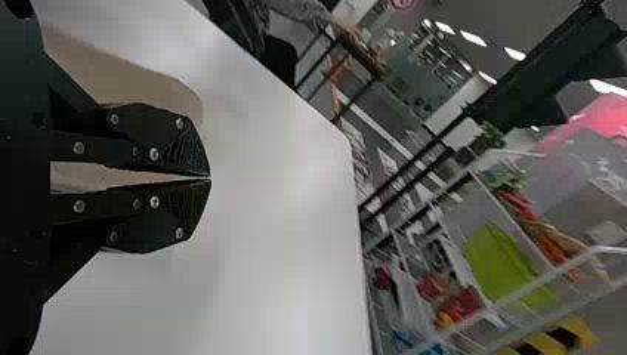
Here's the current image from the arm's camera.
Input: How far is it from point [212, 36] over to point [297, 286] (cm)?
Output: roughly 62.8 cm
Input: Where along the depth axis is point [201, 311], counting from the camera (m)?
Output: Estimated at 0.275 m.
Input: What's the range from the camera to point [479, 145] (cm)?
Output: I'd estimate 960.1 cm.
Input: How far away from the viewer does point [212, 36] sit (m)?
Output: It's roughly 0.745 m from the lens.
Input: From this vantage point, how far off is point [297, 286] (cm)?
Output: Depth: 37.4 cm.
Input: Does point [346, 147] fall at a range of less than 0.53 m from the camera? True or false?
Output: False
